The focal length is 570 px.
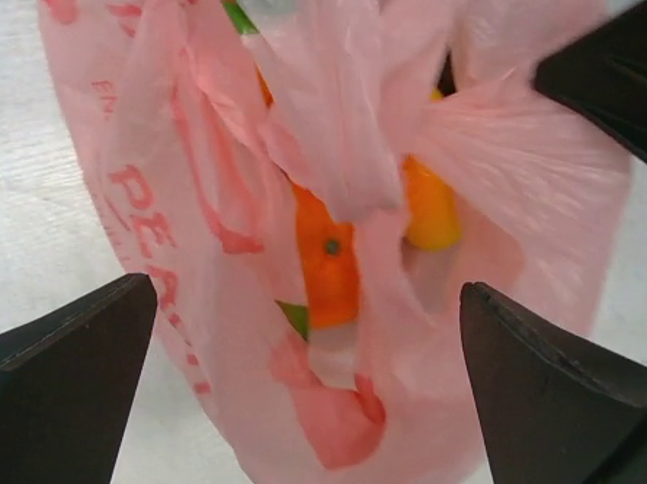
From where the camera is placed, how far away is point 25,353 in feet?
0.301

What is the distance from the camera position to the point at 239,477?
31.0cm

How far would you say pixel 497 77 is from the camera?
22.3cm

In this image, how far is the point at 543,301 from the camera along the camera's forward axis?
0.730ft

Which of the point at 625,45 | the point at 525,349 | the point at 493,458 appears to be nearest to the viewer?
the point at 525,349

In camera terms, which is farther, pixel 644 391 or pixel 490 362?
pixel 490 362

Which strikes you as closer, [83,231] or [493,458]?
[493,458]

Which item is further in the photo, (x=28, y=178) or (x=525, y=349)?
(x=28, y=178)

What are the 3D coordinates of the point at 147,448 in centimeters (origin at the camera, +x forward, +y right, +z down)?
(29.9, -9.2, 10.7)

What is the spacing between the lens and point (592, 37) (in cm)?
20.4

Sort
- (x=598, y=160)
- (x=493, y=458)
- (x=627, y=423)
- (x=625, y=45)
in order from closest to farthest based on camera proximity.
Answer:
(x=627, y=423) < (x=493, y=458) < (x=625, y=45) < (x=598, y=160)

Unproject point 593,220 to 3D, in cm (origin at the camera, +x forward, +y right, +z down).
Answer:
(21.9, 10.4, -0.8)

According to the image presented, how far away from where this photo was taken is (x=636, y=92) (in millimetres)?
197

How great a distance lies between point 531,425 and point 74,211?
252 millimetres

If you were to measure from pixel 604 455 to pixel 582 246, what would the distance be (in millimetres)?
163

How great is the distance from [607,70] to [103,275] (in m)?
0.245

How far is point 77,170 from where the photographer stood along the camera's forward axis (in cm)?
28.7

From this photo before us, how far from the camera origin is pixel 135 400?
11.71 inches

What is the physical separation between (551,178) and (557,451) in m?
0.152

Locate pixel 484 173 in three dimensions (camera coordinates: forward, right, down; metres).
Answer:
(0.220, 0.062, -0.026)

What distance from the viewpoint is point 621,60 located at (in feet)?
0.653

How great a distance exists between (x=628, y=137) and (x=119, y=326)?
181mm

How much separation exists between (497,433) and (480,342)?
0.021 m
